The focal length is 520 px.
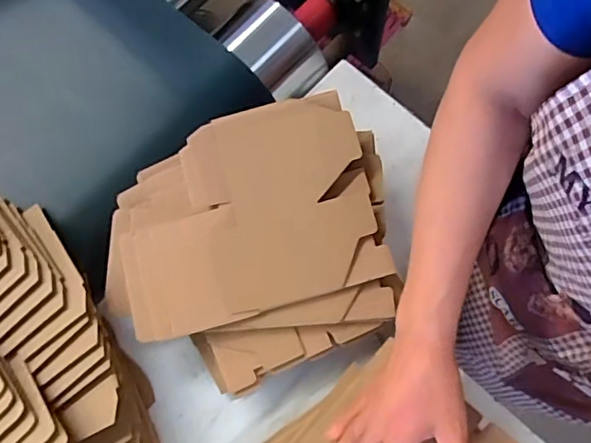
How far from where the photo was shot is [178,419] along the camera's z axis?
55.5 centimetres

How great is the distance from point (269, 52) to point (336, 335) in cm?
37.9

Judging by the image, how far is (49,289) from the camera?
20.03 inches

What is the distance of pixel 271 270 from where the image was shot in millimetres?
519

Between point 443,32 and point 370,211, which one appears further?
point 443,32

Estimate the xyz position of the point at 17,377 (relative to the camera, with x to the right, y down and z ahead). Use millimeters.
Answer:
(-261, 146, 495)

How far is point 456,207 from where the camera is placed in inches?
16.31

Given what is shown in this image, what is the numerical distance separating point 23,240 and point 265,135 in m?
0.271

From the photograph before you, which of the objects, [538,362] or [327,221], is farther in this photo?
[538,362]

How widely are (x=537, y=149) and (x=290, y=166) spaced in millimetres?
270

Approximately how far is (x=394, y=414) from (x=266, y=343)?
0.150 metres

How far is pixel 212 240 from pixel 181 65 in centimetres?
24.0

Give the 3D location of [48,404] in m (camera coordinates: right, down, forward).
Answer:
(-0.226, 0.168, 0.485)

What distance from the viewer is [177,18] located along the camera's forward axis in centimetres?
67.8

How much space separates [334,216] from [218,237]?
0.390 feet

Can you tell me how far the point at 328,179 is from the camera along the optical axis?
52.7 centimetres

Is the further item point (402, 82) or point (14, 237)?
point (402, 82)

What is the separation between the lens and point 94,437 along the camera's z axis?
1.583 feet

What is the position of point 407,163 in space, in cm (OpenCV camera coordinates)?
(13.2, -6.8, 61.2)

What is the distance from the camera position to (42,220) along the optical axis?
22.80 inches

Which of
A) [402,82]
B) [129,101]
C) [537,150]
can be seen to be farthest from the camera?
[402,82]

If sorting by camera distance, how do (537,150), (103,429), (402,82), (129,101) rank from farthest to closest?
(402,82)
(129,101)
(103,429)
(537,150)

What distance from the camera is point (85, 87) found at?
0.621 meters
